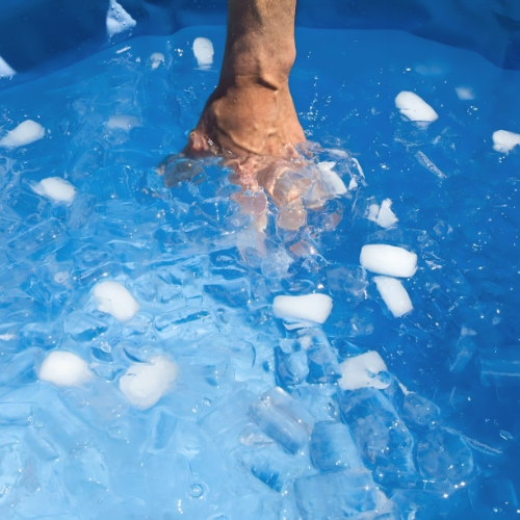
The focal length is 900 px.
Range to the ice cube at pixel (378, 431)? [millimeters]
576 mm
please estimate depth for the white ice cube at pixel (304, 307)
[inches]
24.7 in
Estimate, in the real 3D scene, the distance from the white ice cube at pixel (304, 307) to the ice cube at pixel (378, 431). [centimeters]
10.2 cm
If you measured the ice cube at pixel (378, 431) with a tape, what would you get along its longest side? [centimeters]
6.2 cm
